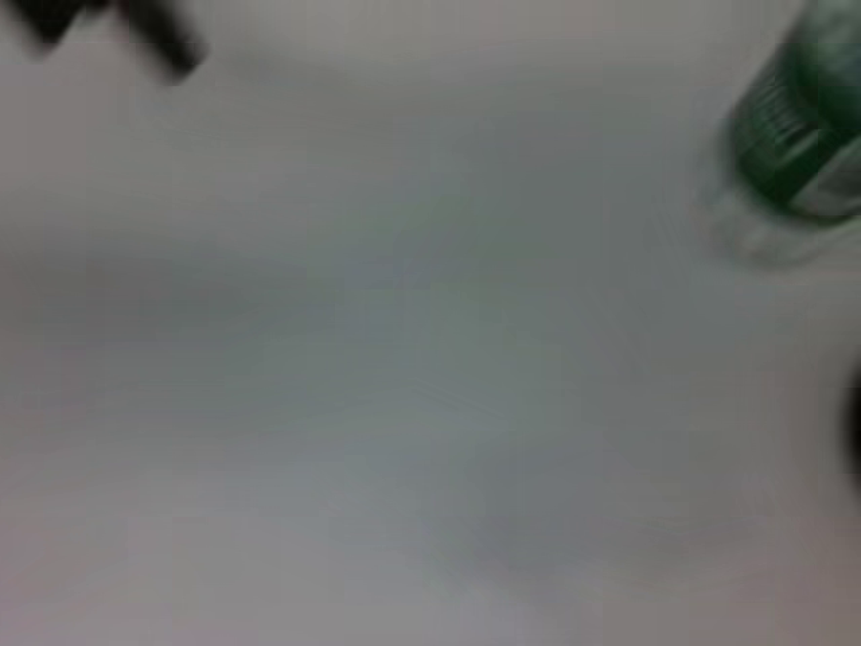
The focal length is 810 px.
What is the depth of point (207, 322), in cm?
27.3
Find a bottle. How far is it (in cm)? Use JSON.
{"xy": [794, 150], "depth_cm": 26.0}
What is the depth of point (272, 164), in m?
0.296
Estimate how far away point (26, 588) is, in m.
0.238
